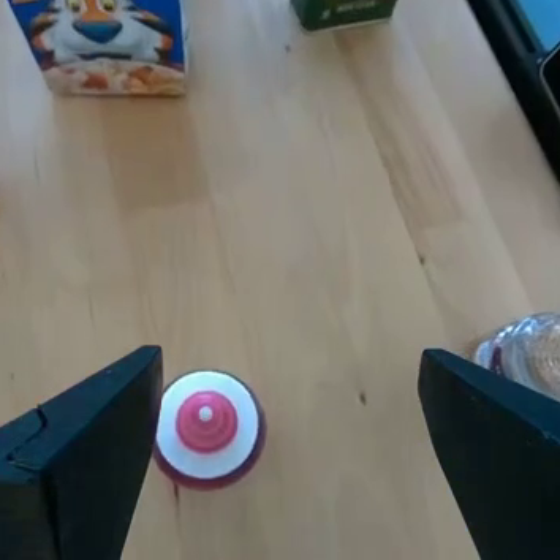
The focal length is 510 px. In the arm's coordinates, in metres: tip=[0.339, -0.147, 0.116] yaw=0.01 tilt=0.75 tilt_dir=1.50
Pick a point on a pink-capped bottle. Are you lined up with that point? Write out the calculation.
Pink-capped bottle: pixel (204, 431)
Where the gripper would land if it went straight down: (245, 434)
Offset right in the picture ~ -0.018 m
Offset up in the picture ~ -0.010 m
Picture right, in the arm's axes = (cos(yaw), sin(yaw)) = (cos(0.01), sin(0.01)) = (1.000, 0.010)
Picture up, in the arm's axes = (-sin(yaw), cos(yaw)) = (-0.010, 1.000)
Move = offset right * picture right + offset up * picture up = -0.018 * (1.000, 0.010) + (-0.010) * (-0.010, 1.000) = (-0.018, -0.010) m
Target = tip + move = (0.339, -0.147) + (-0.018, -0.010) = (0.321, -0.157) m
Length of the move = sqrt((-0.018)**2 + (-0.010)**2) = 0.021 m
Lined up (within 0.02 m)? 0.021 >= 0.02, so no
